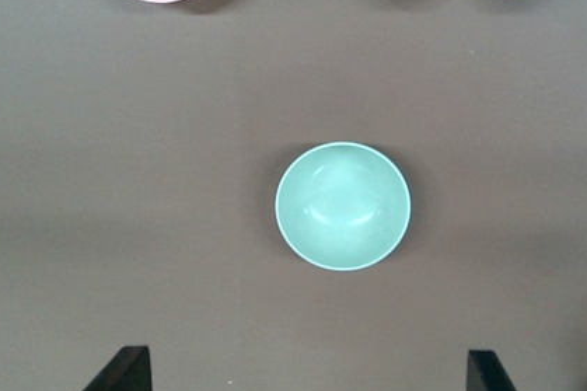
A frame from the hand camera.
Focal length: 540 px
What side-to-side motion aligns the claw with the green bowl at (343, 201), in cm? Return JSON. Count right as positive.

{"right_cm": 0.9}

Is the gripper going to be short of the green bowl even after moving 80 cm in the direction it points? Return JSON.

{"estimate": false}

